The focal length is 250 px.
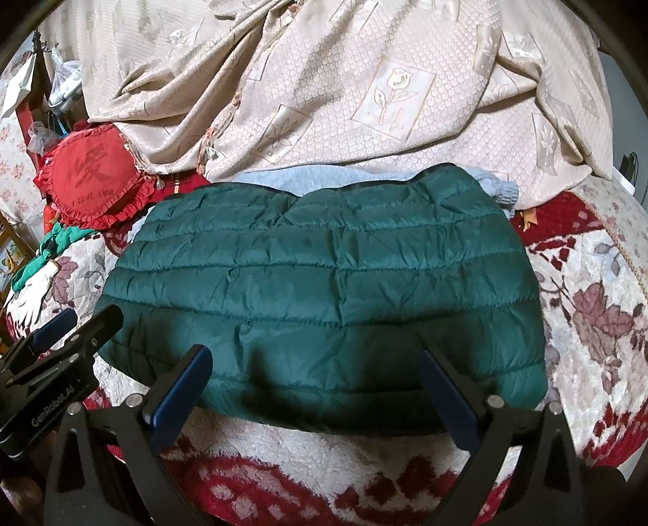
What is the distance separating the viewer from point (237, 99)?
0.403 metres

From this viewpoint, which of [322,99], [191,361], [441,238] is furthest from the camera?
[322,99]

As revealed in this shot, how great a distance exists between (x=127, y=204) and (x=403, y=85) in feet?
2.296

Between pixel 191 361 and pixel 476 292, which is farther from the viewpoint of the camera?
pixel 476 292

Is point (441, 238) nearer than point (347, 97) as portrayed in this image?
Yes

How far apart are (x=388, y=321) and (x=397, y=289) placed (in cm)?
2.3

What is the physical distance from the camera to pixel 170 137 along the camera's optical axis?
428 millimetres

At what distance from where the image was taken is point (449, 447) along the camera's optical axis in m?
0.146

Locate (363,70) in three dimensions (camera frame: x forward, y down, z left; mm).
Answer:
(351, -400, -96)

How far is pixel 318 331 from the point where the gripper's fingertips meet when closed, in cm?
2.3

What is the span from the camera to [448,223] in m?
0.193

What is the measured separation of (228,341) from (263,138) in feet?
1.309

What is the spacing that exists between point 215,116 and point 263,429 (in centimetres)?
58.9

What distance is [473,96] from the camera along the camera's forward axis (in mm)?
284

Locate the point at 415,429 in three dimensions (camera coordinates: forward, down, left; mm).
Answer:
(122, 93, -62)

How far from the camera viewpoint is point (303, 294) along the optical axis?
16.4 centimetres

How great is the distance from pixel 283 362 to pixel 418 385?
82 mm

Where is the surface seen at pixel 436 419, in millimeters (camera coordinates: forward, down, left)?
(117, 85, -73)

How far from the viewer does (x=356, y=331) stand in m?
0.150

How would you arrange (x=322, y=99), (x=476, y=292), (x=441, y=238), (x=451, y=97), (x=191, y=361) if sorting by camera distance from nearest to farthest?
(x=191, y=361), (x=476, y=292), (x=441, y=238), (x=451, y=97), (x=322, y=99)

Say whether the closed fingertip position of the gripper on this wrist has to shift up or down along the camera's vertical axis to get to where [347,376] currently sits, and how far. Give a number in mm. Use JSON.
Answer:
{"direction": "down", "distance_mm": 22}

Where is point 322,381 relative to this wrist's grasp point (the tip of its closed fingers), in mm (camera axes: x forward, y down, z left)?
(7, 25, -4)

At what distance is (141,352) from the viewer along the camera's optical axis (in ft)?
0.562

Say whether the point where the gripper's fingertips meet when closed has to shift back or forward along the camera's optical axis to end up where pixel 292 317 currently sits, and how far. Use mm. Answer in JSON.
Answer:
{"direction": "forward", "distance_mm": 28}

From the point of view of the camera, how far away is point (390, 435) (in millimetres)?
128

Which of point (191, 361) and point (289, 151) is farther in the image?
point (289, 151)

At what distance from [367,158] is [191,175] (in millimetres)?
396
